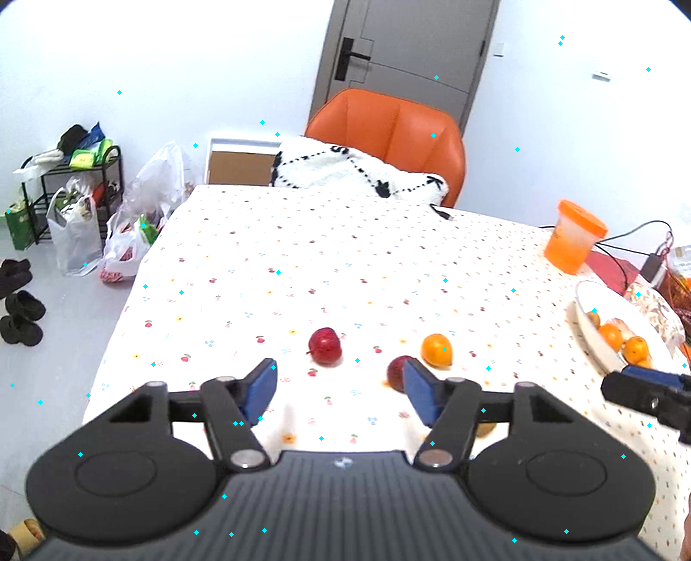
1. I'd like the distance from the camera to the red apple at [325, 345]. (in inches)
~8.5 inches
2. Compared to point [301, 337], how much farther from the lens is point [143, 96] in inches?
~36.6 inches
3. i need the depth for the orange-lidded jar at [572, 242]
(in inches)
~17.1 inches
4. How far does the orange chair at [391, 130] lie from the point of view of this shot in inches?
~35.1 inches
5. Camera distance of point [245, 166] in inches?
~57.4 inches
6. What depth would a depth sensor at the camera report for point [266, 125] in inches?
~57.2 inches
